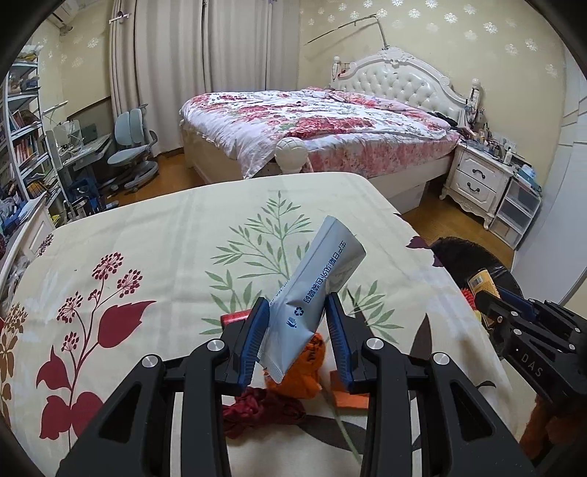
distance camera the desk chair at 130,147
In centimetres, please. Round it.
around 176 cm
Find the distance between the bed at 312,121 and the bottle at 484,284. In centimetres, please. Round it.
around 76 cm
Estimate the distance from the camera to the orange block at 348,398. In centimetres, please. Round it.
around 14 cm
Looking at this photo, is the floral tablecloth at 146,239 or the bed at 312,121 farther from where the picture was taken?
the bed
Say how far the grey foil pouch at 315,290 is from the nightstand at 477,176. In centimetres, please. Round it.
around 196 cm
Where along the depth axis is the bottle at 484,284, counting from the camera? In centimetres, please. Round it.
around 14 cm
